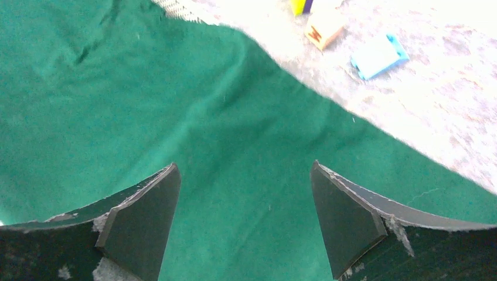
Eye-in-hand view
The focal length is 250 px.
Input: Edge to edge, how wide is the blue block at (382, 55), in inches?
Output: about 1.4 in
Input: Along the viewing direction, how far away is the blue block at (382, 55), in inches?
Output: about 10.5 in
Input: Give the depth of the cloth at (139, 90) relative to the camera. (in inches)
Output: about 10.7 in
